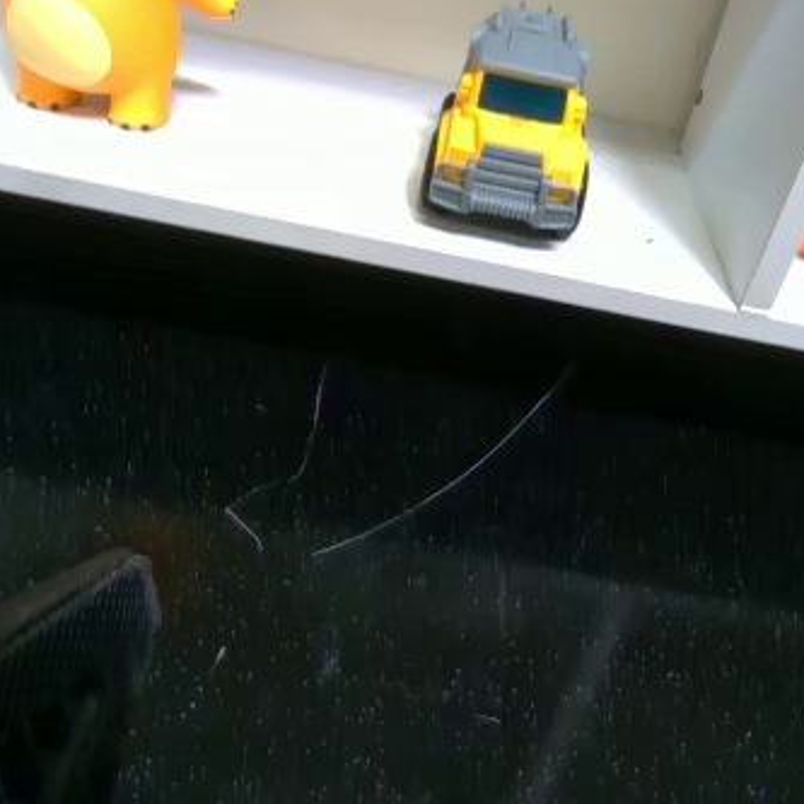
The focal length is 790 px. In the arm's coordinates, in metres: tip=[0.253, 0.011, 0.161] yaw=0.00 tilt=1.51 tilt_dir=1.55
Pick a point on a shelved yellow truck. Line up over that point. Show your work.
Shelved yellow truck: at (508, 167)
Spot straight below the gripper: below the picture
Error right in the picture ≈ -0.004 m
Error up in the picture ≈ 0.212 m
Picture right, in the arm's axes = (cos(yaw), sin(yaw)) = (cos(0.00), sin(0.00)) = (1.000, 0.000)
Picture up, in the arm's axes = (-sin(yaw), cos(yaw)) = (0.000, 1.000)
Move = error right × picture right + error up × picture up = -0.004 × (1.000, 0.000) + 0.212 × (0.000, 1.000) = (-0.004, 0.212) m
Target = tip + move = (0.253, 0.011) + (-0.004, 0.212) = (0.249, 0.223) m
Distance to move = √((-0.004)² + 0.212²) = 0.212 m
Lined up to begin with (within 0.02 m)? 0.212 ≥ 0.02, so no
